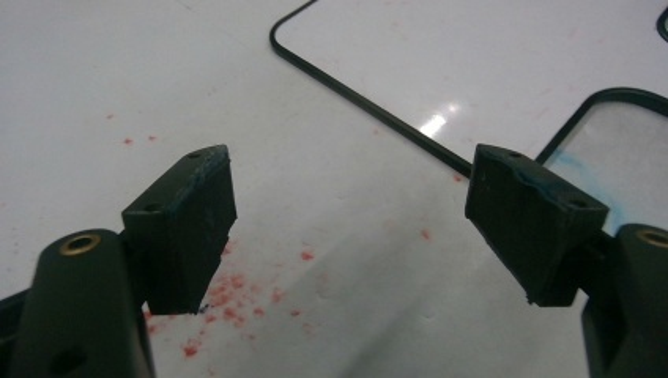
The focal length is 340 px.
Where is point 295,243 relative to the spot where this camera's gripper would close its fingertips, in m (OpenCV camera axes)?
(-0.020, 0.026, 0.026)

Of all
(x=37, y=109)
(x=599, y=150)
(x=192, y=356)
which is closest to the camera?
(x=192, y=356)

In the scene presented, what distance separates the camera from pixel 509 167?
88 mm

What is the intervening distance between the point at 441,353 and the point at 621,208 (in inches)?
3.49

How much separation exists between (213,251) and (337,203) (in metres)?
0.061

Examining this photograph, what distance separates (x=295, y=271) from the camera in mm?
128

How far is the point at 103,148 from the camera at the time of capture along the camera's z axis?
0.552 feet

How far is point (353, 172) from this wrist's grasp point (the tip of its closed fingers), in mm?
40

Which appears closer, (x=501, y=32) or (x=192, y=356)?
(x=192, y=356)

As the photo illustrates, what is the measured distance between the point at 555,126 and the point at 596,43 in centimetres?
6.3

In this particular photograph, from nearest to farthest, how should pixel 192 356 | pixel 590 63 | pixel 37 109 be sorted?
1. pixel 192 356
2. pixel 590 63
3. pixel 37 109

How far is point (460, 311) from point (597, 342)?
0.172 ft

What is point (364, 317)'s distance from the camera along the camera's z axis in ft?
0.386

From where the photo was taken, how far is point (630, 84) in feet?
0.508

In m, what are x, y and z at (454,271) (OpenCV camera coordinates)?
(0.043, 0.030, 0.123)

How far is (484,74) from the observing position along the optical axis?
0.166 meters

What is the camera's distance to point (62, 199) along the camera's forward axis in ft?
0.507

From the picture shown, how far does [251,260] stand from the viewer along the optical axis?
132mm

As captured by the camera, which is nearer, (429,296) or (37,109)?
(429,296)

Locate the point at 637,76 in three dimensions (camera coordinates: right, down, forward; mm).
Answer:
(140, -52, 157)

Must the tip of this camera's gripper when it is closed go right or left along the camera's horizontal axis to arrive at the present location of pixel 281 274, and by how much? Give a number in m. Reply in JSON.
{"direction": "left", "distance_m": 0.025}

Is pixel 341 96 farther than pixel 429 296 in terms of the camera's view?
Yes

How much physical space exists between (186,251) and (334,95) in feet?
0.384

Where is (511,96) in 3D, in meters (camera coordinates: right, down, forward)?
(0.082, -0.043, 0.157)

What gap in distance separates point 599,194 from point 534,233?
7.6cm

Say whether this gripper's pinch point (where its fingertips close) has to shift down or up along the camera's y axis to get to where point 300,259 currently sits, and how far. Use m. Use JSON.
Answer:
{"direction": "down", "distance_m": 0.031}

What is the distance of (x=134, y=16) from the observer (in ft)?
0.743
